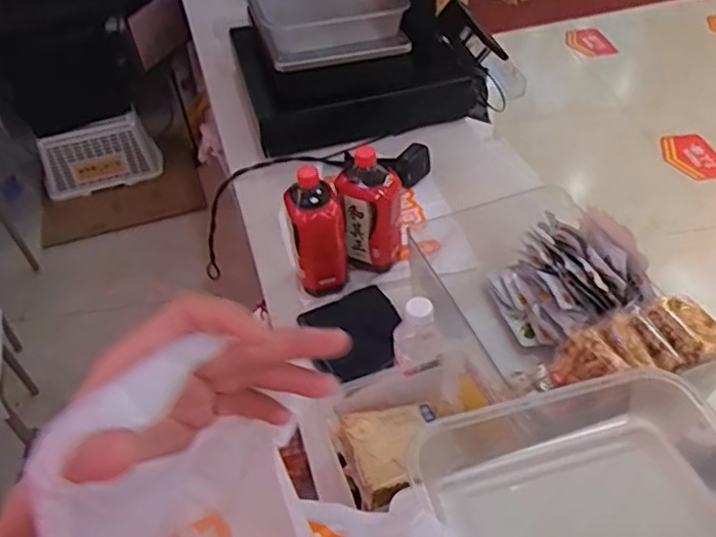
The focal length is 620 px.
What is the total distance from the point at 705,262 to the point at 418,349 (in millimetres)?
1487

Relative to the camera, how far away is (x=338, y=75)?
3.661 feet

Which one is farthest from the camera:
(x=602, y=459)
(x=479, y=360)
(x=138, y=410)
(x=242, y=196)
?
(x=242, y=196)

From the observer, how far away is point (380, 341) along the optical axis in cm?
87.0

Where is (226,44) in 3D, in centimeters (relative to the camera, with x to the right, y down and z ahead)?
(-29.0, -49.7, 137.5)

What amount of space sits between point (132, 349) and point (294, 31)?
90.6 cm

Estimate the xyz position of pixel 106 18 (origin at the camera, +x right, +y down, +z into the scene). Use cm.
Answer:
(-90.8, -90.0, 224.7)

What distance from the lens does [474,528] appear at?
1.588 ft

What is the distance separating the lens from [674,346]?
0.684m

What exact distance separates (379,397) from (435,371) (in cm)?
7.4

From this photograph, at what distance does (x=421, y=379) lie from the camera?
73.2 centimetres

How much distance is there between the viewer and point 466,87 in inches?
45.77

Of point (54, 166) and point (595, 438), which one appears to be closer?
point (595, 438)

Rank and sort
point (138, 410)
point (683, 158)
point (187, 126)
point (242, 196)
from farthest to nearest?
point (187, 126) > point (683, 158) > point (242, 196) > point (138, 410)

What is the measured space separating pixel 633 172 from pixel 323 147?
1.494 metres

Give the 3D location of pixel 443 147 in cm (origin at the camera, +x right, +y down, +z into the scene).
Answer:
(16.9, -24.1, 121.7)

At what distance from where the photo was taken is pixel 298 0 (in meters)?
1.222

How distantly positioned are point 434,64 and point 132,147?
1482 mm

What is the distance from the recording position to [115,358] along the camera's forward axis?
0.262 metres

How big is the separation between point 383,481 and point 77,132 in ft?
6.941

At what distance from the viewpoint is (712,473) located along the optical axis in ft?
1.953

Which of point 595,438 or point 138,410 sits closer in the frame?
point 138,410
